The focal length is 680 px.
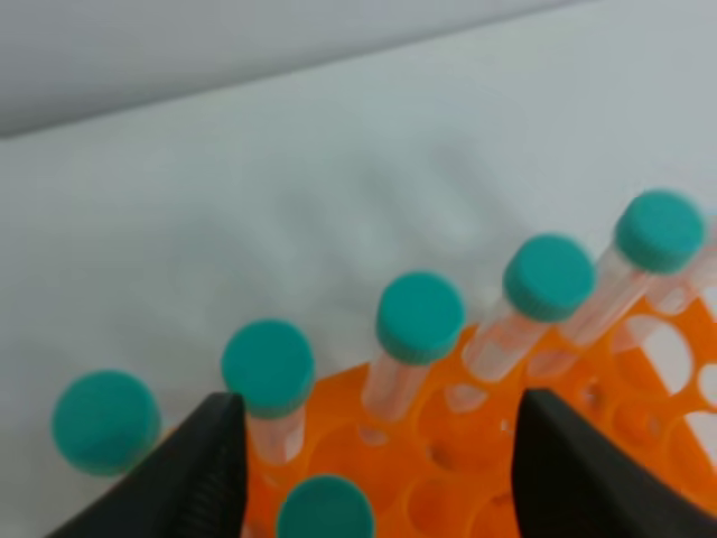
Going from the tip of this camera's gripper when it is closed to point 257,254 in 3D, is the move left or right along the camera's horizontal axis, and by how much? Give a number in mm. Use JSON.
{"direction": "left", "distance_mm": 50}

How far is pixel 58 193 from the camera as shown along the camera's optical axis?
29.8cm

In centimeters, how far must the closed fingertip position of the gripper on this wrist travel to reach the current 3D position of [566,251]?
8.0

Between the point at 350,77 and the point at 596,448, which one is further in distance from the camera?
the point at 350,77

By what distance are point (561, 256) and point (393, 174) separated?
0.506 ft

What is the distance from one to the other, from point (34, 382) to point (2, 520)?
0.050 meters

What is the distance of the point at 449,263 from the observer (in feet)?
0.979

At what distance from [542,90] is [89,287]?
239 millimetres

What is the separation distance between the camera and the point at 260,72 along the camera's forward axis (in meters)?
0.358

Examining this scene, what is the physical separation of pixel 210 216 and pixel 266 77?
92 mm

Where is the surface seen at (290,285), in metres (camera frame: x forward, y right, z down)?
(0.286, -0.032, 0.006)

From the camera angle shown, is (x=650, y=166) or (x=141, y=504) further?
(x=650, y=166)

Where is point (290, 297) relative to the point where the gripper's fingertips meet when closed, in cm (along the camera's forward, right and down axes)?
(15.9, -3.5, -1.9)

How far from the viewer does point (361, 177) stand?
317 millimetres

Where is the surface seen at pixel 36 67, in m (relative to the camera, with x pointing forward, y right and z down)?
(0.310, -0.149, -0.092)

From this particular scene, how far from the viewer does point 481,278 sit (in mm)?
297

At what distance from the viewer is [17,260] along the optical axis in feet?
0.917

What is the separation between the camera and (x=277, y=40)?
13.68 inches

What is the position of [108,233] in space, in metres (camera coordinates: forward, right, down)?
(0.290, -0.109, -0.016)

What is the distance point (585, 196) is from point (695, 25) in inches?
5.81

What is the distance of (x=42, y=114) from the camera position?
331 mm

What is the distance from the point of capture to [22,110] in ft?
1.066

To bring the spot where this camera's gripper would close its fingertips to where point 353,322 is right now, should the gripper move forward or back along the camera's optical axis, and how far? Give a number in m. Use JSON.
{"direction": "forward", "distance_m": 0.157}

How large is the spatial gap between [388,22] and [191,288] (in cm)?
18.6
